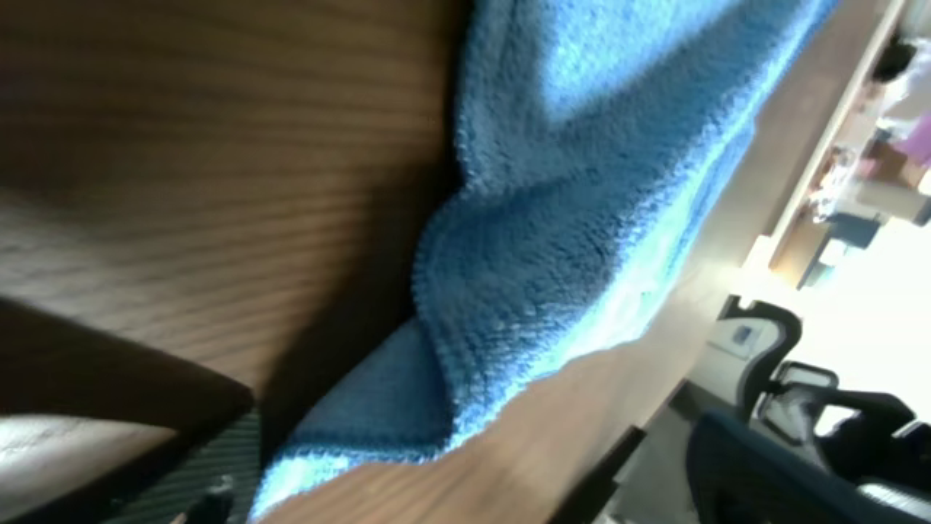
<question>Approach-axis distance from fingertips to the cloth @ (x=616, y=88), please. Give it in centimetres. Use a full sentence.</question>
<answer>Counting only the direction the gripper points, the cloth @ (x=616, y=88) is ahead of the jaw tips by 7.8 cm.</answer>
<question>Left or right: which way must the jaws travel to line up with the cloth @ (x=616, y=88)? Use a full sentence.</question>
<answer>Relative to the end effector, the cloth @ (x=616, y=88) falls on the right.</answer>
<question>What's the end-effector-frame vertical offset between the gripper's line and the cloth @ (x=616, y=88) in centimetres? Use a full sentence.</question>
<answer>Aligning the fingers with the cloth @ (x=616, y=88), as seen in the wrist camera, takes a vertical move of 5.7 cm up.</answer>
